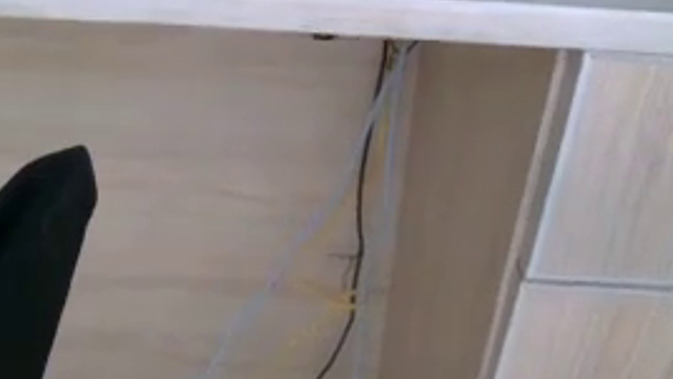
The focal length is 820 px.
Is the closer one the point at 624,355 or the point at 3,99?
the point at 624,355

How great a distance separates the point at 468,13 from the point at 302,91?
55.6 cm

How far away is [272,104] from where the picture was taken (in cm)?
88.1

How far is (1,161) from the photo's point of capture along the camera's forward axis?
3.080 feet

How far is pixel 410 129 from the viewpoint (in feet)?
2.798

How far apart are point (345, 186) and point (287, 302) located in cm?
19.9

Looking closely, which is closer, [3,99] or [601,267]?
[601,267]

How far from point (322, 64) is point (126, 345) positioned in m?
0.516

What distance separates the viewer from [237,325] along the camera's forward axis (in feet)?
3.577

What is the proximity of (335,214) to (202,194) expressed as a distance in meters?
0.156

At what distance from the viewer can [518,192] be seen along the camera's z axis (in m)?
0.412

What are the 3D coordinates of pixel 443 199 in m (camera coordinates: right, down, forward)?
(0.080, 0.009, 0.639)

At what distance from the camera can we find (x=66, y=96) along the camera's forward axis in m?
0.881

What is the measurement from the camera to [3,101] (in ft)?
2.901

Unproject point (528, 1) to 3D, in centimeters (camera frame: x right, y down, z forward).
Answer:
(7.4, -7.3, 32.4)

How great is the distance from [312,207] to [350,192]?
0.051 m

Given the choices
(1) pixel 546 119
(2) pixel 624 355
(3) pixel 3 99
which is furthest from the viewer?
(3) pixel 3 99

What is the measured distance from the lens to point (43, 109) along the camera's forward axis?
891mm

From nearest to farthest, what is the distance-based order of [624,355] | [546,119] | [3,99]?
[546,119]
[624,355]
[3,99]

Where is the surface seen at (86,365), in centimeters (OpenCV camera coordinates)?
(-35.4, 24.9, 115.4)

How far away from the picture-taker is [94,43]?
0.844 metres

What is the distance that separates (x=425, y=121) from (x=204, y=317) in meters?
0.484

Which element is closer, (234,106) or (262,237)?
(234,106)
